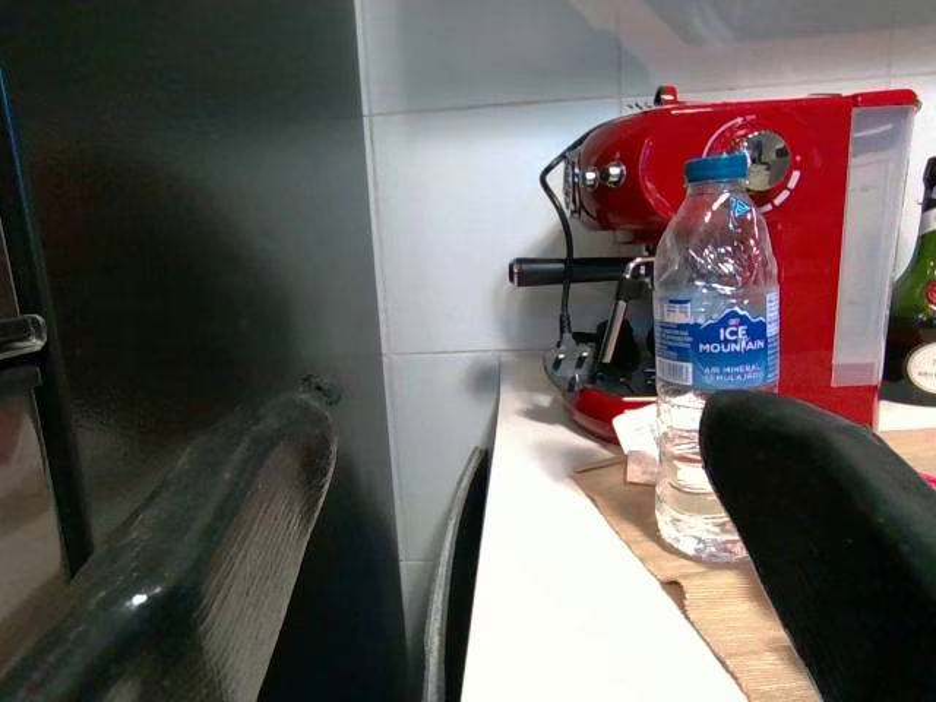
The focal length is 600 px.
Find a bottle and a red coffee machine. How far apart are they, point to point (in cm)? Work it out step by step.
Bottle: pixel (717, 293), depth ≈ 28.9 cm
Red coffee machine: pixel (827, 154), depth ≈ 43.2 cm
Offset across the image ≈ 18.2 cm
Depth offset = 43.2 - 28.9 = 14.3 cm
Straight-line distance = √(offset across the image² + depth offset²) = √(18.2² + 14.3²) = 23.1 cm
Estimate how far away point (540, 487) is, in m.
0.42
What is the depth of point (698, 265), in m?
0.29
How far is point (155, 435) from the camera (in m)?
0.24
